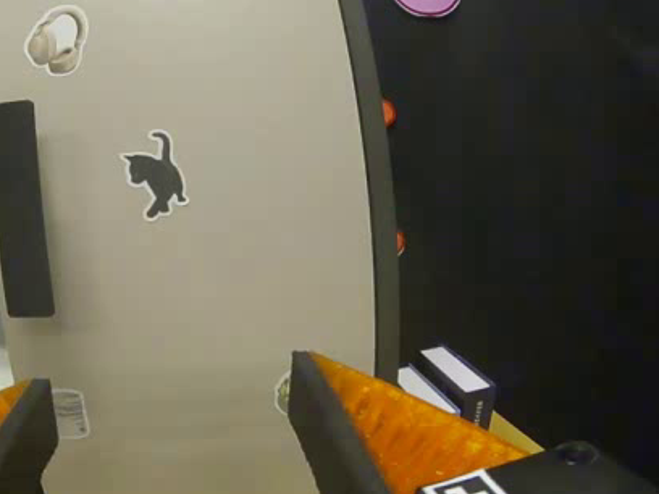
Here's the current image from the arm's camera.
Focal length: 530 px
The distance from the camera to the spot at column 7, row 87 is 26.9 cm.
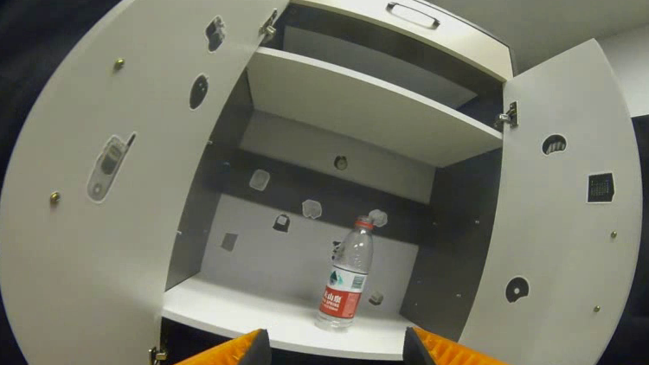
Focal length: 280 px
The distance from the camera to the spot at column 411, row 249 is 63.7 cm.
